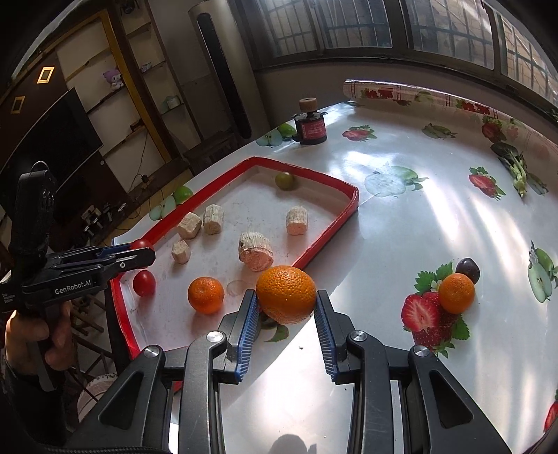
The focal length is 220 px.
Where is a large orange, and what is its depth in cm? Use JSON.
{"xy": [285, 293], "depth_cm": 10.1}
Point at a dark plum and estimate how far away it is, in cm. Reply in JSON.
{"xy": [467, 268], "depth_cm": 14.3}
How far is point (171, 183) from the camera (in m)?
1.557
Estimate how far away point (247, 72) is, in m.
1.459
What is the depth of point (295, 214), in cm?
23.2
